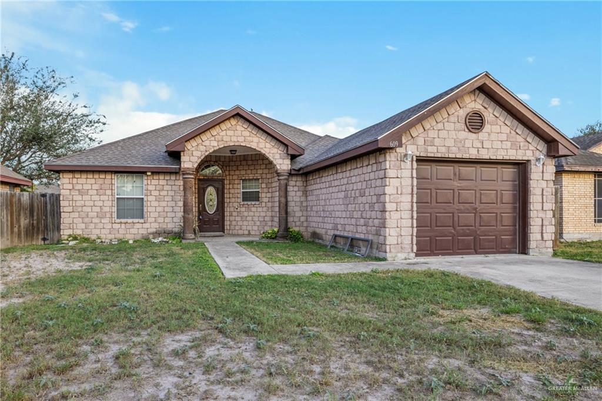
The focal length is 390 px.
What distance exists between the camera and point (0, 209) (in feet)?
39.7

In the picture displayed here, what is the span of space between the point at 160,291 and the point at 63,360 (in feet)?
8.24

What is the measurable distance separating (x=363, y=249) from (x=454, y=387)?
7709 millimetres

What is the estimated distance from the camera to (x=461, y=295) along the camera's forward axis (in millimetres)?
5891

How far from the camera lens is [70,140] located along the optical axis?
25.8 metres

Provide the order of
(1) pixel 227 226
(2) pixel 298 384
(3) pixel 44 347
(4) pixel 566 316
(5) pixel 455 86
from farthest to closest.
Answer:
(1) pixel 227 226, (5) pixel 455 86, (4) pixel 566 316, (3) pixel 44 347, (2) pixel 298 384

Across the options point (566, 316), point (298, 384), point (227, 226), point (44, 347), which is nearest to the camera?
point (298, 384)

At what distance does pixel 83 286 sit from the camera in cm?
638

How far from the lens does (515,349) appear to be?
381 cm

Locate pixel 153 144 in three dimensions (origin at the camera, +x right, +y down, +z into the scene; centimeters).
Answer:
(-618, -236, 1644)

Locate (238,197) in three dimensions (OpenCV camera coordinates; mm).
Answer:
(-2763, -143, 17281)

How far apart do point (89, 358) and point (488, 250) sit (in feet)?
32.3

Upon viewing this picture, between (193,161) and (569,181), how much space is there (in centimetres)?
1497

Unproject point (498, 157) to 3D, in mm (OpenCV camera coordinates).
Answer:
(5199, -1123, 10320)

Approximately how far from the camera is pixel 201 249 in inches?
456

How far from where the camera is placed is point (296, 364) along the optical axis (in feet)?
11.2

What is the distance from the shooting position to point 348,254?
35.2ft

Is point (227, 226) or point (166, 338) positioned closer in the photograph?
point (166, 338)

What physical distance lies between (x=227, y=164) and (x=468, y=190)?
1051 cm

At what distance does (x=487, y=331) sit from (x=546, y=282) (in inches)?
134

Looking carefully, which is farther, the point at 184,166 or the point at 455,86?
the point at 184,166

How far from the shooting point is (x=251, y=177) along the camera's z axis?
1712 centimetres
